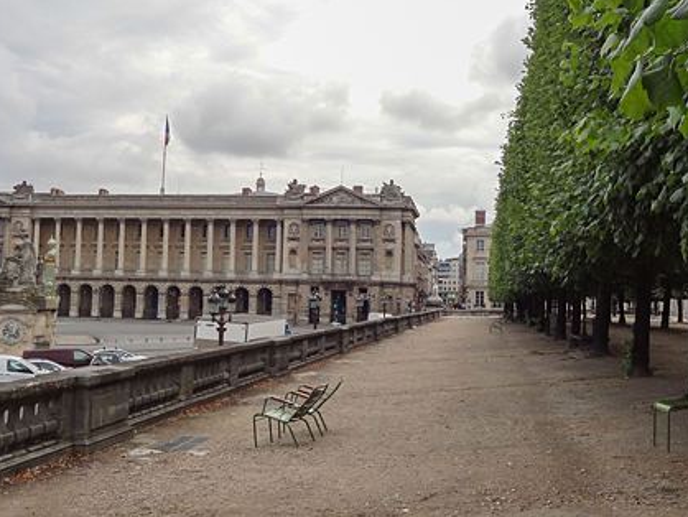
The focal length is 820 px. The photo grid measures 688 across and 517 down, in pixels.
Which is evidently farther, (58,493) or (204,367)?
(204,367)

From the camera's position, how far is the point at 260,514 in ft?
25.2

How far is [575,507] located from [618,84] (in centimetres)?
517

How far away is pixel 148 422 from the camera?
12.8m

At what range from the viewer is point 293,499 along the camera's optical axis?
8.31 metres

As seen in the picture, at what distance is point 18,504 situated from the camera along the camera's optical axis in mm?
7846

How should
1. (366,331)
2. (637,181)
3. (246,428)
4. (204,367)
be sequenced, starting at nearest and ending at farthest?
(637,181) → (246,428) → (204,367) → (366,331)

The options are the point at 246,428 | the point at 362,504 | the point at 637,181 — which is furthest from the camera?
the point at 246,428

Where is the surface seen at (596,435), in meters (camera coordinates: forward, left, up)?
(11.92, -3.66, -2.56)

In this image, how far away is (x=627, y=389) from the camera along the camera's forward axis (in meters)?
17.1

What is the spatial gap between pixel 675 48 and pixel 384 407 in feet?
42.6

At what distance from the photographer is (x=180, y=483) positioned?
9.00 m

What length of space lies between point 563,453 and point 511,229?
2428 cm

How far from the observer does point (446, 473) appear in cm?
953

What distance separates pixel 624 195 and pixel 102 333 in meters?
70.2

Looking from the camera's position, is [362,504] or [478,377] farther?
[478,377]

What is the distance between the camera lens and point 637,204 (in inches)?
419

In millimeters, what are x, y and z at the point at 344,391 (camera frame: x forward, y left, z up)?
(19131, -21, -3075)

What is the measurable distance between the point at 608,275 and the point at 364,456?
35.2ft

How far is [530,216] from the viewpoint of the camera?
71.8ft

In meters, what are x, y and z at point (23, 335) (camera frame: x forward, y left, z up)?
(43.16, 16.81, -4.01)

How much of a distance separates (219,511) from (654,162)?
6.23 meters

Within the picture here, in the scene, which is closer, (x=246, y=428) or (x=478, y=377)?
(x=246, y=428)
